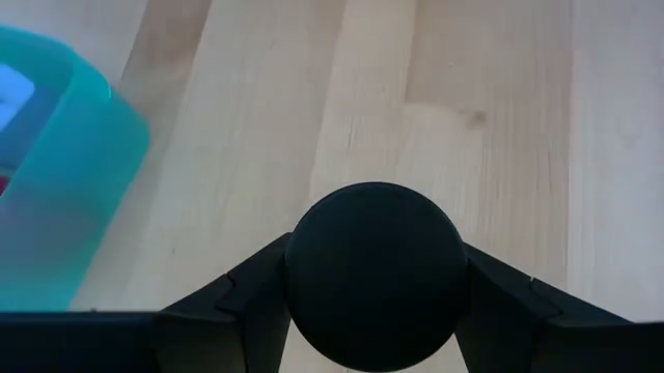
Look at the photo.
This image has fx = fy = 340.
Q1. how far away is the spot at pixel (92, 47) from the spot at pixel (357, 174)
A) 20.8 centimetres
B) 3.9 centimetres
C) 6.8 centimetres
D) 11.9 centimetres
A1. A

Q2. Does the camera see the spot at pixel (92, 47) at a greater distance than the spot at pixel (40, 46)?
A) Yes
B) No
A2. A

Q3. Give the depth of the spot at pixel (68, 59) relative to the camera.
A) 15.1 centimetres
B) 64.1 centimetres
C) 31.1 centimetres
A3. A

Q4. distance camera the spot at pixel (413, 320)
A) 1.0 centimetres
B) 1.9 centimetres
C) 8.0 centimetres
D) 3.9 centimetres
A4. C

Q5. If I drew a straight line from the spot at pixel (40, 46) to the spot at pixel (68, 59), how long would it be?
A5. 1.9 centimetres

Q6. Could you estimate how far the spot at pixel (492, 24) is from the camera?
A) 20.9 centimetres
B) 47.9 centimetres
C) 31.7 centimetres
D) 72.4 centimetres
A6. A

